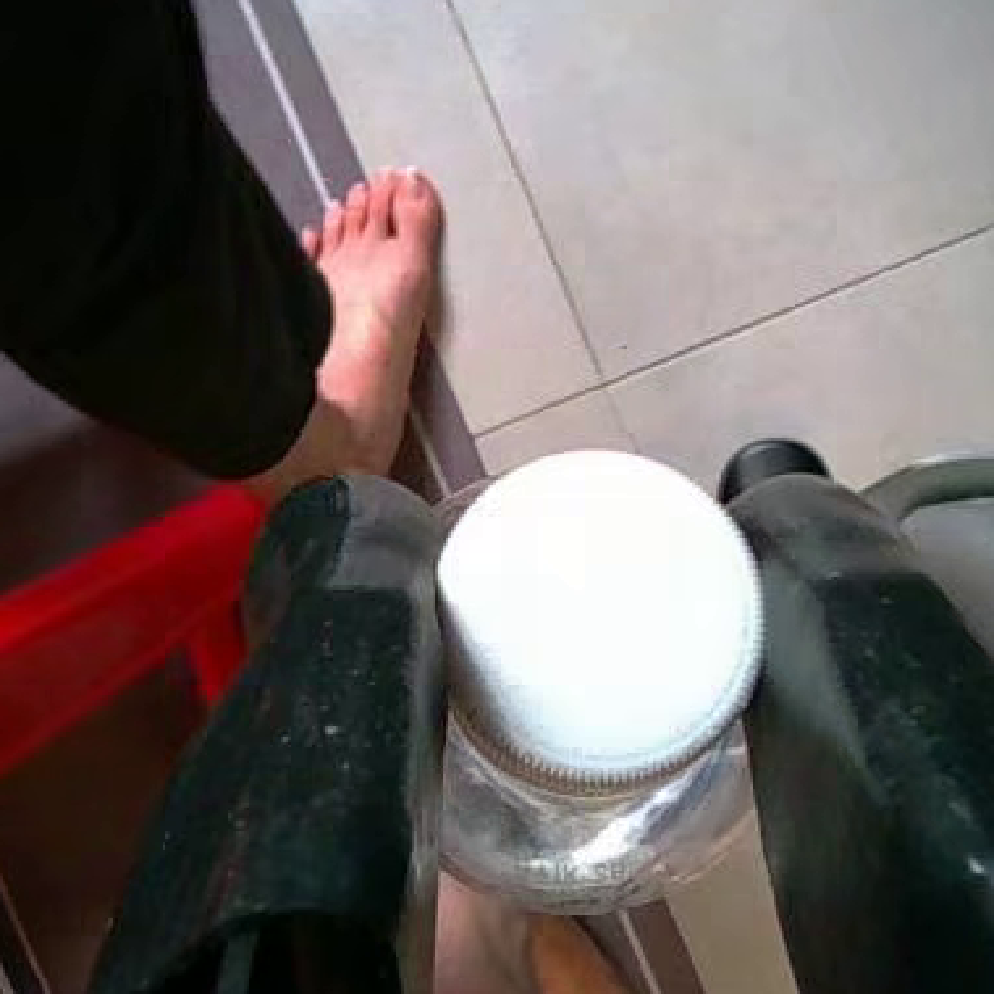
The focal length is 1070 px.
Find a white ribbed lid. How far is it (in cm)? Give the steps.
Pixel: (596, 580)
Endpoints: (582, 451), (621, 782)
Size in pixels = √((621 - 582)² + (782 - 451)²) = 333 px
True size ≈ 2.9 cm
Depth = focal length × true size / size in pixels = 1070 × 2.9 / 333 = 9.3 cm
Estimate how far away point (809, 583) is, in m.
0.075
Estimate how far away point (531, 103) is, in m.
0.674
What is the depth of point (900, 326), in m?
0.642
